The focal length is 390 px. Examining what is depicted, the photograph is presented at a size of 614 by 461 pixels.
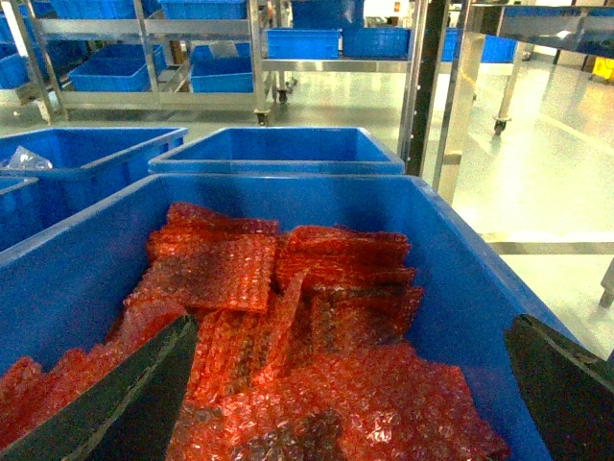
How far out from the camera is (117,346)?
287 millimetres

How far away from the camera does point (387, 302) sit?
40.4 cm

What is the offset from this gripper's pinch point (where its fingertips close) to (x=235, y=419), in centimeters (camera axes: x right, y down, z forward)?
(-5.7, 8.8, 13.4)

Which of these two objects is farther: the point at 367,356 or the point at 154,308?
the point at 154,308

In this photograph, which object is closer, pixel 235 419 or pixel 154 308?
pixel 235 419

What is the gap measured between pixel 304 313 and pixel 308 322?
11 millimetres

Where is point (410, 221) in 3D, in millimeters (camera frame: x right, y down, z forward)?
(117, -21, 466)

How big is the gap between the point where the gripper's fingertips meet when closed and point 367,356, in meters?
0.181

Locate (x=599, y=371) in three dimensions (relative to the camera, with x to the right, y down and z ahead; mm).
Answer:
(59, 28, 80)

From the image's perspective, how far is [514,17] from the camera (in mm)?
559

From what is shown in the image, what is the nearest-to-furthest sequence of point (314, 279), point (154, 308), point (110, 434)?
1. point (110, 434)
2. point (154, 308)
3. point (314, 279)

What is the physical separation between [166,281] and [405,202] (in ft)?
0.981

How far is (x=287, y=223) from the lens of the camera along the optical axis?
0.515m

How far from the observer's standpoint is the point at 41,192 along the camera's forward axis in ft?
1.656

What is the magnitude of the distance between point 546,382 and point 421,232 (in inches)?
13.30

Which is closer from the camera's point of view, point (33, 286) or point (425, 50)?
point (33, 286)

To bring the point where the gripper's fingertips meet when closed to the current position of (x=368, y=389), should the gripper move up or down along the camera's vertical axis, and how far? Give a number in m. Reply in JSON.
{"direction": "down", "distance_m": 0.070}

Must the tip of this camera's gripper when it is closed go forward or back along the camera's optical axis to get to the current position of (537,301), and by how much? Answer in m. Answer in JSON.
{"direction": "forward", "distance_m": 0.120}

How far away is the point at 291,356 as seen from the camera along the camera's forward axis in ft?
0.952

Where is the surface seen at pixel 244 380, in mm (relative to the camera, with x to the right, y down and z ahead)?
(-49, 100, 272)

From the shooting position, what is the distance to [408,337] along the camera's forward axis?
42.7 centimetres

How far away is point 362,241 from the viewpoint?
0.420 m

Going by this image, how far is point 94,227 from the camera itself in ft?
1.155

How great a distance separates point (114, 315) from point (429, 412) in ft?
0.998

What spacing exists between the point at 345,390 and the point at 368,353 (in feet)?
0.140

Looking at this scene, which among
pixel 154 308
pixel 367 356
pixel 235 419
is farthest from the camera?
pixel 154 308

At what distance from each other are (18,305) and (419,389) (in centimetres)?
27.5
